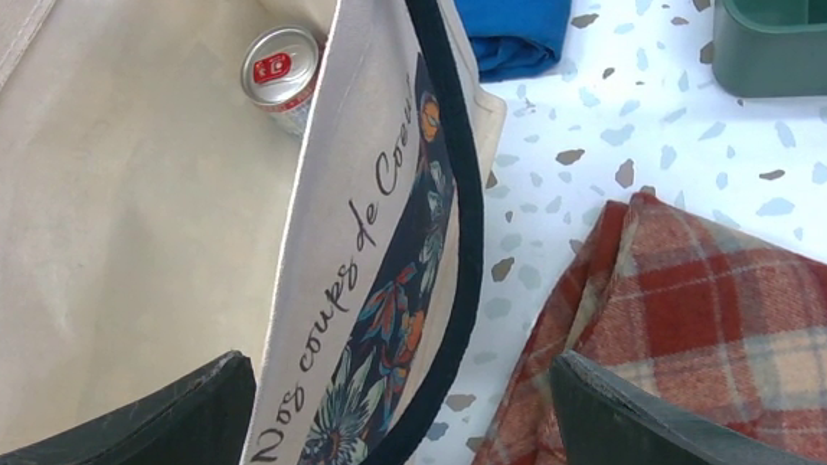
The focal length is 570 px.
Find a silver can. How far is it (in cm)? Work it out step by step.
Pixel: (283, 58)
Edges: (269, 114), (291, 26)
Size in pixels = √((291 − 269)² + (114 − 26)²) = 91 px
Physical size ≈ 5.3 cm
Distance = focal length × physical size ÷ size in pixels = 570 × 5.3 ÷ 91 = 33.2 cm
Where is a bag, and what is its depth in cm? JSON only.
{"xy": [131, 226], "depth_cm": 32.5}
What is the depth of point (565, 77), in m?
0.411
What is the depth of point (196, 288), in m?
0.373
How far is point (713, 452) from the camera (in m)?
0.079
